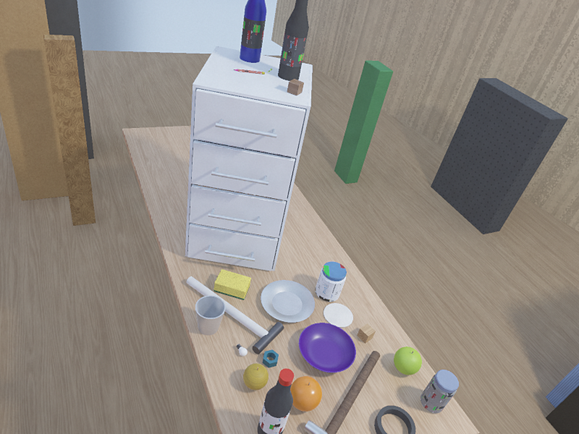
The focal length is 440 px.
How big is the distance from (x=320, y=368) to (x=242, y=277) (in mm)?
359

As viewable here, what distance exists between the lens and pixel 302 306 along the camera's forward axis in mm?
1348

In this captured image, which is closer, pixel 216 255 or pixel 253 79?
pixel 253 79

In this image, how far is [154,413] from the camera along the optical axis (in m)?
1.791

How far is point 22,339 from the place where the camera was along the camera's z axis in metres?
1.940

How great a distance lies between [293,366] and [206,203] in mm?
515

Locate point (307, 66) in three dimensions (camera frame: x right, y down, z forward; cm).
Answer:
(5.5, -45.3, 133.0)

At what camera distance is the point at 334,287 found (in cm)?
134.1

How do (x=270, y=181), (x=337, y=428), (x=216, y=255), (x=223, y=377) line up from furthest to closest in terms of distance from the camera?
(x=216, y=255)
(x=270, y=181)
(x=223, y=377)
(x=337, y=428)

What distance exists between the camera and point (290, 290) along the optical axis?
138.7 centimetres

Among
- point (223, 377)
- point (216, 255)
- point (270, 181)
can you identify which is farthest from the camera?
point (216, 255)

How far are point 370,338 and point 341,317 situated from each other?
105 mm

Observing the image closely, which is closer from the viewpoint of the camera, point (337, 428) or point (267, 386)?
point (337, 428)

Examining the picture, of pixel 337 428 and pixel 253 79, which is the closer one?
pixel 337 428

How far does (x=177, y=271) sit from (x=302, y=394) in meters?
0.558

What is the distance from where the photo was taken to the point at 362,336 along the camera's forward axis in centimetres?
128.2

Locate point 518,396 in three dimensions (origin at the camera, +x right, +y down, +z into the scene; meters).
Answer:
(1.120, 0.876, 2.167)

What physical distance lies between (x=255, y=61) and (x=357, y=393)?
37.30 inches

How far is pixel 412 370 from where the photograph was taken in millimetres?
1188

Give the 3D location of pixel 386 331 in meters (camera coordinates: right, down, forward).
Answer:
(0.291, 0.345, 1.333)

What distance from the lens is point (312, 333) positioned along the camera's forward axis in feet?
4.129

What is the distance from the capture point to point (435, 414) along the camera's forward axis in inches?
45.07

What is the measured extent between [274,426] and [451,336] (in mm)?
1698
